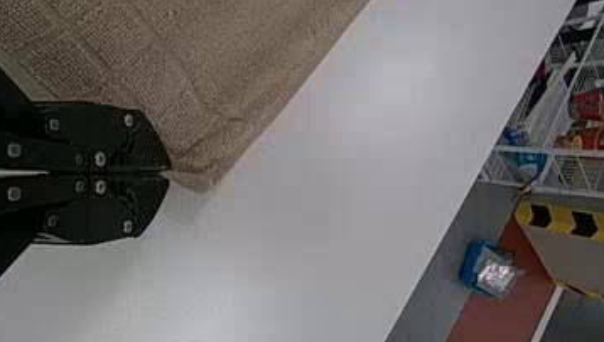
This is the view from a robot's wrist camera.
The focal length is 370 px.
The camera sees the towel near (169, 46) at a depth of 201 mm.
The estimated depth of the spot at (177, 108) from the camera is 208 mm.
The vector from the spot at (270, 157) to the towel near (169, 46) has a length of 91 mm.
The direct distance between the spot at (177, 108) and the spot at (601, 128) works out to 1619 mm.
